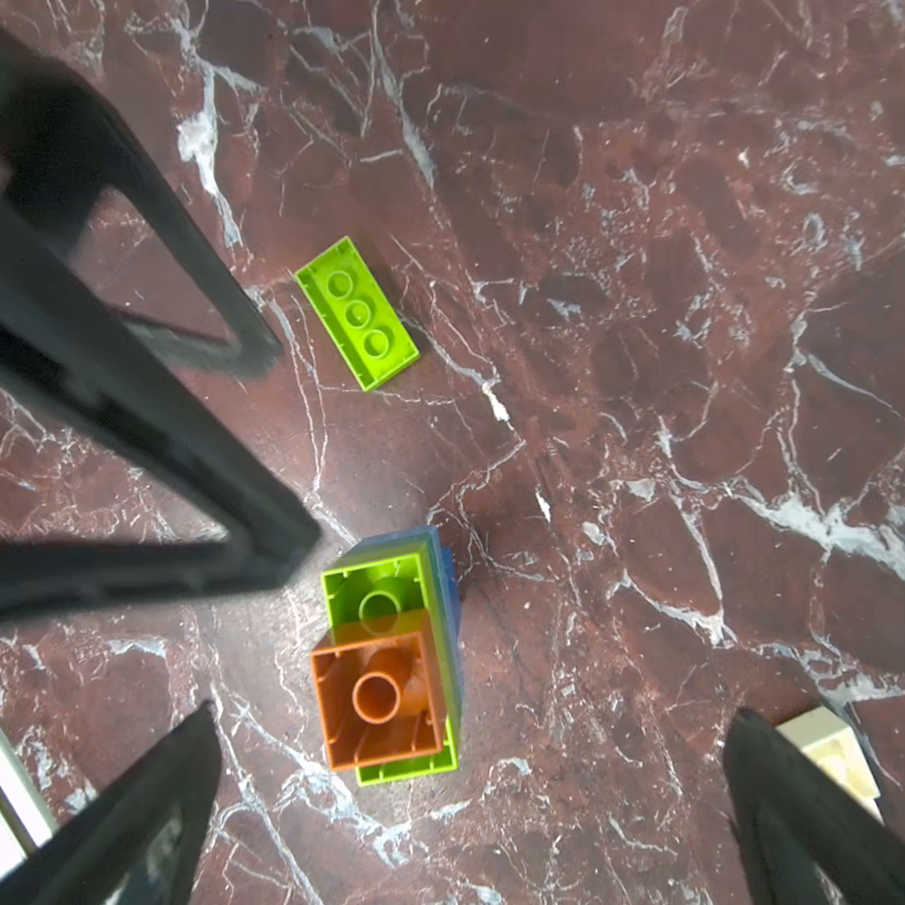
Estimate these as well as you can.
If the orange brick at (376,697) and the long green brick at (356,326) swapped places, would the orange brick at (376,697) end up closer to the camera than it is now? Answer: no
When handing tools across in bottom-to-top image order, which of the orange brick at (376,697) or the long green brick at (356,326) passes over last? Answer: the long green brick
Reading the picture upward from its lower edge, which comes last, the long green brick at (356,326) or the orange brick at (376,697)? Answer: the long green brick
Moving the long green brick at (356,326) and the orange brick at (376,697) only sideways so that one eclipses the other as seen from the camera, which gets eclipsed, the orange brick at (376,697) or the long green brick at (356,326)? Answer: the long green brick
